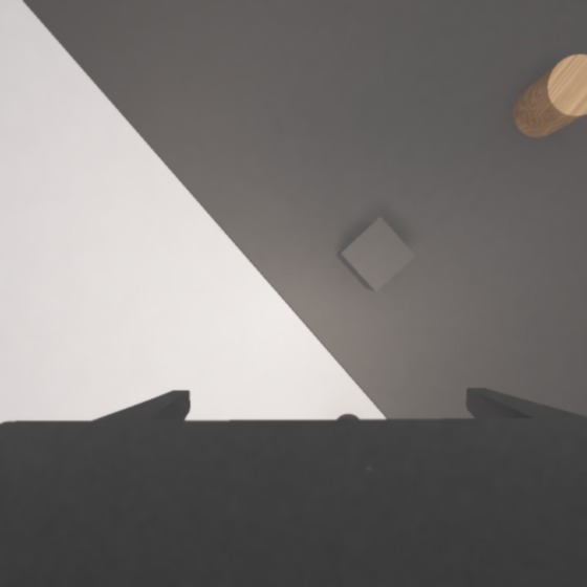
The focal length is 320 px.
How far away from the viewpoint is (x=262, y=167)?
34.4 cm

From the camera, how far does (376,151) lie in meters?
0.339

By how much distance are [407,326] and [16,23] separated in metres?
1.354

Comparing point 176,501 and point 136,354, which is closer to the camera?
point 176,501

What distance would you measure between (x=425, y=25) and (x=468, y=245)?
22.7cm

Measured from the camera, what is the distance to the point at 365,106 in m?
0.336

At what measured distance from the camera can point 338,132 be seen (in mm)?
339

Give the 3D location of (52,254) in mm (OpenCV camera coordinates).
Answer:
(-725, -119, 977)

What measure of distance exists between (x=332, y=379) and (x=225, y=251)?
502 mm

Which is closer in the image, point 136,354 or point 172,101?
point 172,101

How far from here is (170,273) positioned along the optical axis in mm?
970

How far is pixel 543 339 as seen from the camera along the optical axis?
348 mm

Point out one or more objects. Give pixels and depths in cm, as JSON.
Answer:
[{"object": "block", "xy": [375, 255], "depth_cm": 29.9}, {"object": "cylinder", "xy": [553, 99], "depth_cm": 28.5}]

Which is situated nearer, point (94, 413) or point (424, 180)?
point (424, 180)

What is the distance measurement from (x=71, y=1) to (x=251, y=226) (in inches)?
11.69

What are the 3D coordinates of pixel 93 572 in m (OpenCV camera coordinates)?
(-0.014, 0.019, 0.022)

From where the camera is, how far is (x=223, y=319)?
0.975m

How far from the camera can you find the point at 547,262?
1.122 feet
